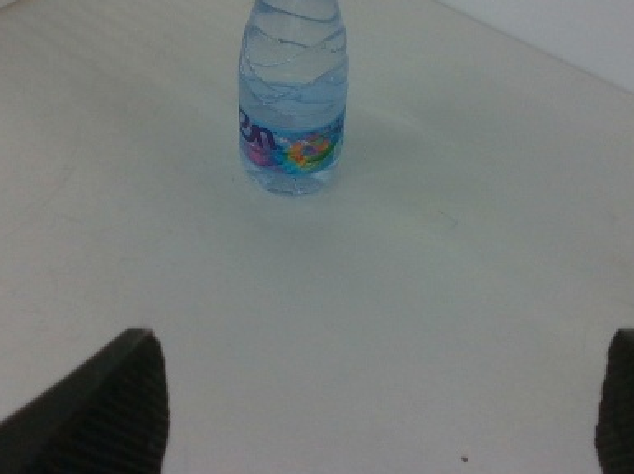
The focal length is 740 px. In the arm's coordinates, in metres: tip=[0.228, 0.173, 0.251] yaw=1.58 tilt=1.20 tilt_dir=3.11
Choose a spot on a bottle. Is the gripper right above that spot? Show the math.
Bottle: at (295, 69)
Where the gripper would land: below the picture
Offset right in the picture: about -0.025 m
Offset up in the picture: about 0.276 m
Picture right, in the arm's axes = (cos(yaw), sin(yaw)) = (cos(1.58), sin(1.58)) = (-0.009, 1.000)
Picture up, in the arm's axes = (-sin(yaw), cos(yaw)) = (-1.000, -0.009)
Move = offset right * picture right + offset up * picture up = -0.025 * (-0.009, 1.000) + 0.276 * (-1.000, -0.009) = (-0.276, -0.027) m
Target = tip + move = (0.228, 0.173) + (-0.276, -0.027) = (-0.048, 0.146) m
Length of the move = sqrt((-0.276)^2 + (-0.027)^2) = 0.277 m
Lined up (within 0.02 m)? 0.277 >= 0.02, so no
